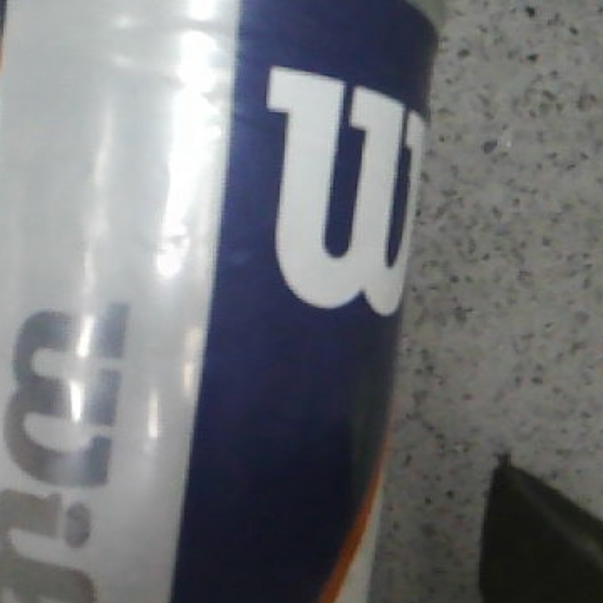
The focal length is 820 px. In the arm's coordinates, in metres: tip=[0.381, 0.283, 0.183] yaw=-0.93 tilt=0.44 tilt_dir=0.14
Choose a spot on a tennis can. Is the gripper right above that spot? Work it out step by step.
Tennis can: at (203, 106)
Going straight down, the gripper lands at: (205, 538)
Error right in the image ≈ -0.007 m
Error up in the image ≈ 0.053 m
Image right, in the arm's axes = (cos(yaw), sin(yaw)) = (cos(-0.93), sin(-0.93)) = (0.598, -0.802)
Image up, in the arm's axes = (-sin(yaw), cos(yaw)) = (0.802, 0.598)
Move = error right × image right + error up × image up = -0.007 × (0.598, -0.802) + 0.053 × (0.802, 0.598) = (0.038, 0.037) m
Target = tip + move = (0.381, 0.283) + (0.038, 0.037) = (0.419, 0.320) m
Distance to move = √(0.038² + 0.037²) = 0.053 m
Lined up (within 0.02 m)? 0.053 ≥ 0.02, so no
